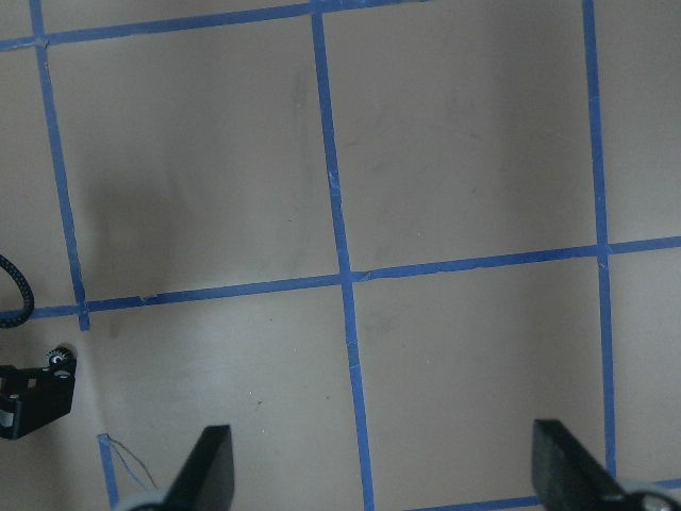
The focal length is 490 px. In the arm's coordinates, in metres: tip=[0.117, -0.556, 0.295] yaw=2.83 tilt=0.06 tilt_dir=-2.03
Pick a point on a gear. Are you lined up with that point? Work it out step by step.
Gear: pixel (60, 353)
Spot straight below the gripper: (354, 302)
Gap right in the picture ≈ -0.271 m
Gap up in the picture ≈ -0.039 m
Picture right, in the arm's axes = (cos(yaw), sin(yaw)) = (cos(2.83), sin(2.83)) = (-0.952, 0.307)
Picture up, in the arm's axes = (-sin(yaw), cos(yaw)) = (-0.307, -0.952)
Move = gap right × picture right + gap up × picture up = -0.271 × (-0.952, 0.307) + (-0.039) × (-0.307, -0.952) = (0.270, -0.046) m
Target = tip + move = (0.117, -0.556) + (0.270, -0.046) = (0.387, -0.602) m
Length of the move = √(0.270² + (-0.046)²) = 0.274 m
Lined up (within 0.02 m)? 0.274 ≥ 0.02, so no
